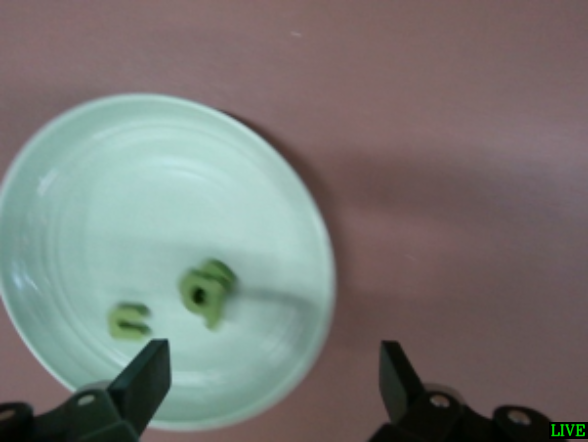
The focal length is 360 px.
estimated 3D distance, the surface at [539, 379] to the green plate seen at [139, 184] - 27 cm
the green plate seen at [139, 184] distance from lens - 21 cm
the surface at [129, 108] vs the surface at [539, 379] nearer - the surface at [129, 108]
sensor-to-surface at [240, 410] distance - 22 cm
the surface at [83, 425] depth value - 9 cm
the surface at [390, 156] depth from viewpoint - 20 cm
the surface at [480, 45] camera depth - 18 cm
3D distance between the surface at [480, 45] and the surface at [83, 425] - 23 cm
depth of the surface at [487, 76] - 19 cm
